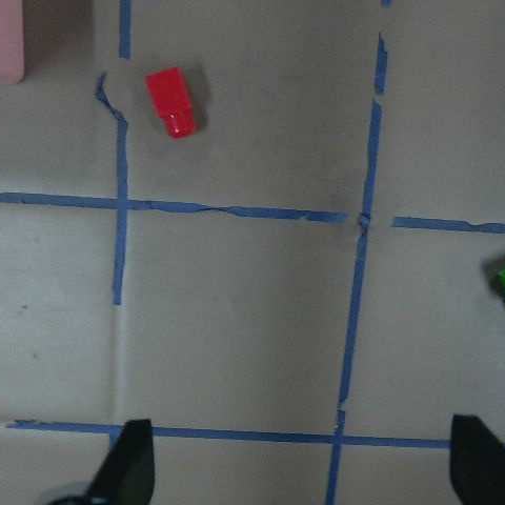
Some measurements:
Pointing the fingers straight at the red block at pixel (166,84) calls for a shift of 0.097 metres left and 0.174 metres up.
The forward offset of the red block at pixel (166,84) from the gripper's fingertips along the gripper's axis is 0.287 metres.
